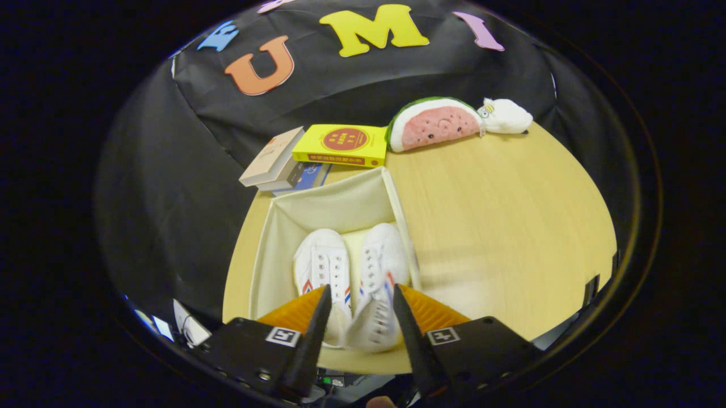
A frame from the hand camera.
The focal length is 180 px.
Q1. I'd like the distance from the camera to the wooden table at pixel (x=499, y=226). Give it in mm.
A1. Looks like 291 millimeters.

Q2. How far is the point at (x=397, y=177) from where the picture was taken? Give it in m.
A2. 0.448 meters or so.

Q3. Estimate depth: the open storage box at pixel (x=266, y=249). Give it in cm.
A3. Approximately 23.4 centimeters.

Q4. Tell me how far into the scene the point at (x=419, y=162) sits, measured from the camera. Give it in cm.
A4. 46.0 centimeters, roughly.

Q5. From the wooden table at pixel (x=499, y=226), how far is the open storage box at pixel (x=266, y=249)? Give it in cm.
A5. 41.3 centimeters

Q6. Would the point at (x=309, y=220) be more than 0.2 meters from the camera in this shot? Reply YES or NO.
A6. YES

